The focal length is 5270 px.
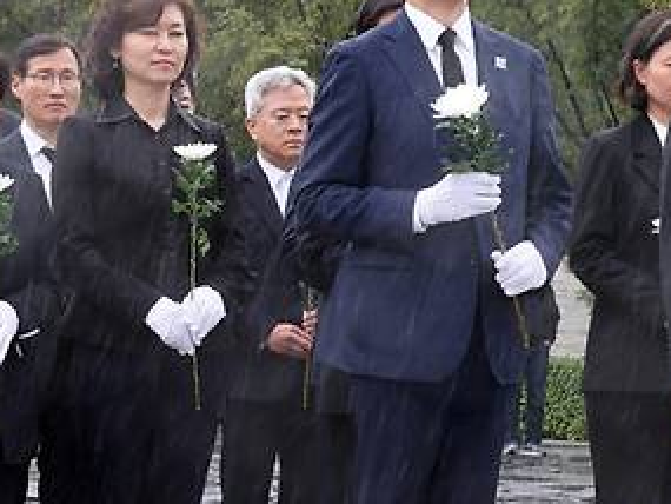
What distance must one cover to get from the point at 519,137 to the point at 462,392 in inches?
28.5

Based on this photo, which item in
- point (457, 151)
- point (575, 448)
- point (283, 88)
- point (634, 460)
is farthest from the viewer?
point (575, 448)

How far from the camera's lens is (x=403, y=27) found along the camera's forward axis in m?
14.4

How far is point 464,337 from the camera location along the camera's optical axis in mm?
14041

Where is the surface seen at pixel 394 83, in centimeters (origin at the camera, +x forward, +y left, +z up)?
(1424, -16, 45)

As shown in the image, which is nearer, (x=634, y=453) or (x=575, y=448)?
(x=634, y=453)

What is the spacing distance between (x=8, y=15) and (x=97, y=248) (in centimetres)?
4818

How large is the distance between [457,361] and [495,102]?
780 mm

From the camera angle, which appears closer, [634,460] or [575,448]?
[634,460]

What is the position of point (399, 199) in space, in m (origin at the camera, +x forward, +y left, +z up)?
(13.85, -0.17, 0.14)

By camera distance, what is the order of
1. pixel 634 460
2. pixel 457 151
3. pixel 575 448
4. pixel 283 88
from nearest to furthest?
pixel 457 151
pixel 634 460
pixel 283 88
pixel 575 448

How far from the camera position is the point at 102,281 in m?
15.2

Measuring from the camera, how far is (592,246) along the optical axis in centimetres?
1667

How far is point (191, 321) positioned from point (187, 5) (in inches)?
47.5

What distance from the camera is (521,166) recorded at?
47.2 feet

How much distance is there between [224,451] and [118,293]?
4.17 m

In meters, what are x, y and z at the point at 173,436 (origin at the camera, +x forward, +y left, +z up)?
(15.42, 0.47, -0.54)

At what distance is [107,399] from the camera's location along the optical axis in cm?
1539

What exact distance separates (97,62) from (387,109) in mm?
1704

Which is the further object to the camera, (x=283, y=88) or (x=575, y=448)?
(x=575, y=448)

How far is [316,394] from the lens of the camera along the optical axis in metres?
18.2

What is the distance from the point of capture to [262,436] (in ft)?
63.4

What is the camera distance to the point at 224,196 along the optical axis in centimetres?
1585
